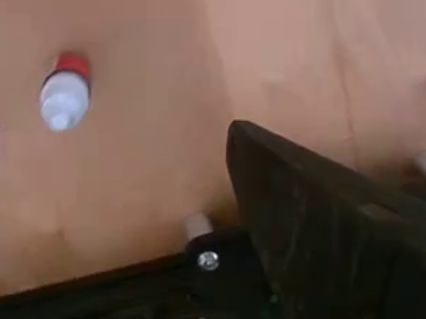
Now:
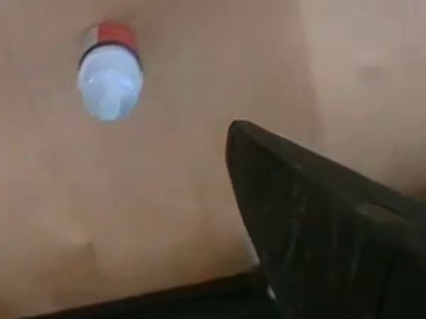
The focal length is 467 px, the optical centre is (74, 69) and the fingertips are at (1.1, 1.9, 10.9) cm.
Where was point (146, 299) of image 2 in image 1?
[112, 274]
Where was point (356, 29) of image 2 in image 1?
[258, 54]
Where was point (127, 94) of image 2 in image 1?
[75, 111]
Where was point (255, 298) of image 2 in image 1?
[194, 268]
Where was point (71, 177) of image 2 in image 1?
[41, 176]
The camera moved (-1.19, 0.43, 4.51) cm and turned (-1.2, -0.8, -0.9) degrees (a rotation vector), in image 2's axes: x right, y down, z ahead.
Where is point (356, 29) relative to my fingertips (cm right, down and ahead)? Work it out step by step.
In image 1: (258, 54)
Lens distortion: small
With the camera's turn undone = (258, 54) rotated by (1.2, 0.8, 0.9) degrees = (266, 47)
Parallax in x = 266 - 356 = -90 px
Pixels from centre = 266 - 74 = 192 px
Depth = (focal length · move right - pixels from centre · move ahead) / parallax = (467 · (-1.19) - 192 · 4.51) / (-90) = (-555.73 - 865.92) / (-90) = -1421.65 / (-90) = 15.8 cm
Right of the camera ≈ 9.7 cm
Down from the camera ≈ -1.4 cm
Offset = (right, down, depth) - fingertips = (9.7, -1.4, 15.8) - (1.1, 1.9, 10.9) = (8.6, -3.3, 4.9) cm
Is that point where the fingertips would close? no
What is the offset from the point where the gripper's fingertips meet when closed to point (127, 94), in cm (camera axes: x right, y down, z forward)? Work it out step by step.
In image 1: (75, 111)
Lens distortion: small
With the camera's turn undone = (75, 111) rotated by (1.2, 0.8, 0.9) degrees = (81, 101)
Parallax in x = 81 - 127 = -46 px
Pixels from centre = 81 - 74 = 7 px
Depth = (focal length · move right - pixels from centre · move ahead) / parallax = (467 · (-1.19) - 7 · 4.51) / (-46) = (-555.73 - 31.57) / (-46) = -587.3 / (-46) = 12.8 cm
Right of the camera = (x - centre x) · depth / focal length = (127 - 74) · 12.8 / 467 = 1.5 cm
Down from the camera = (y - centre y) · depth / focal length = (94 - 69) · 12.8 / 467 = 0.7 cm
Offset = (right, down, depth) - fingertips = (1.5, 0.7, 12.8) - (1.1, 1.9, 10.9) = (0.4, -1.2, 1.9) cm
Is that point where the fingertips would close? no
